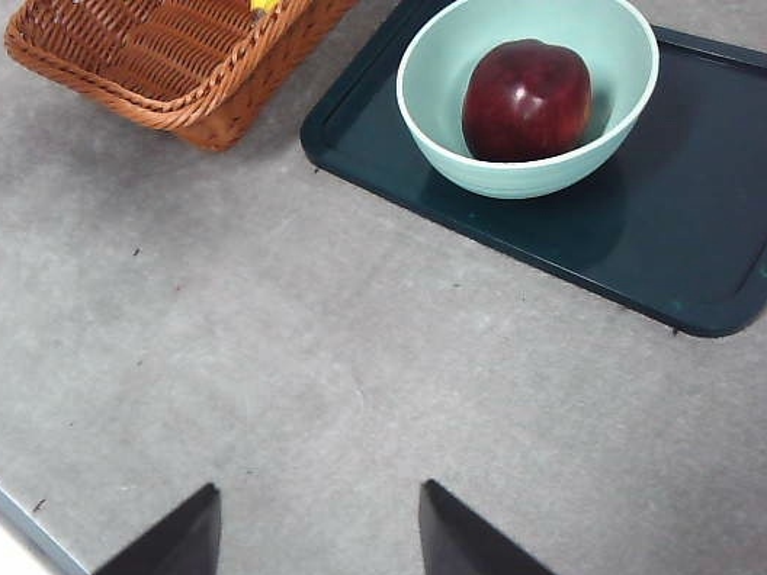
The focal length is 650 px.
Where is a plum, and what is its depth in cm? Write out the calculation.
Position in the image: (526, 99)
Edges: (464, 100), (590, 100)
Apparent span = 590 − 464 = 126 px
Physical span ≈ 5.9 cm
Distance from the camera = focal length × physical span / apparent span = 650 × 5.9 / 126 = 30.4 cm
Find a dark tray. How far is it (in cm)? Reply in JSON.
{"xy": [654, 247], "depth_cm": 32.0}
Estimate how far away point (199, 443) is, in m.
0.340
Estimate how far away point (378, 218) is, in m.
0.373
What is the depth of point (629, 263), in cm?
31.9
